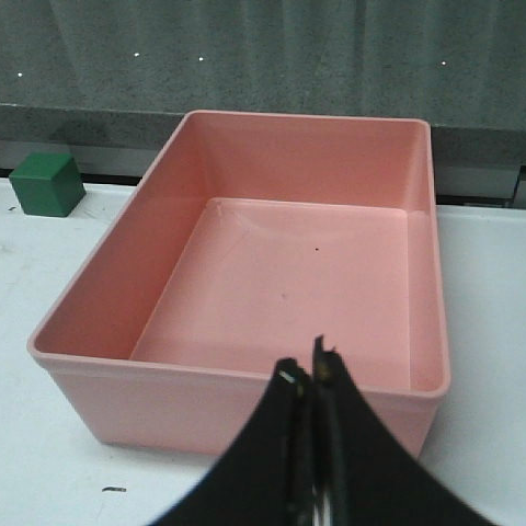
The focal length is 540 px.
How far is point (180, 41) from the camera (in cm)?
71.7
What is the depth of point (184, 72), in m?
0.640
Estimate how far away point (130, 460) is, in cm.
36.9
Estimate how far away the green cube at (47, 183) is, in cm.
57.5
